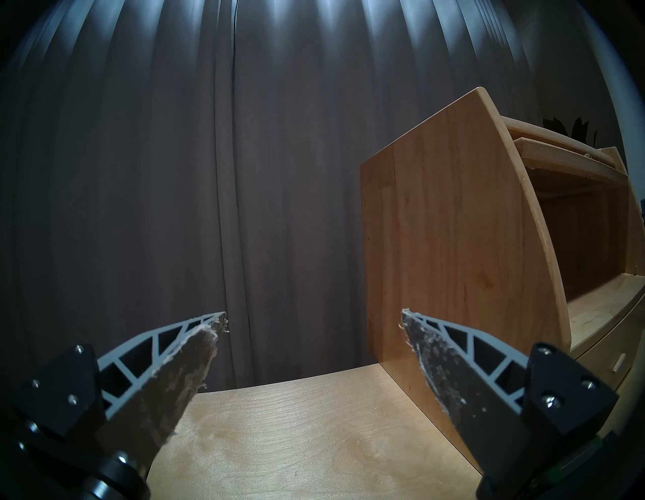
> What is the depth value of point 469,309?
23.6 cm
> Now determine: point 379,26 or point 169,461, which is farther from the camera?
point 379,26
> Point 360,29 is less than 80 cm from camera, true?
nope
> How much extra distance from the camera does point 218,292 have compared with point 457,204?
66.9 cm
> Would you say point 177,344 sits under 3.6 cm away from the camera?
nope
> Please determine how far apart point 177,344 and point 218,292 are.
91.6 cm
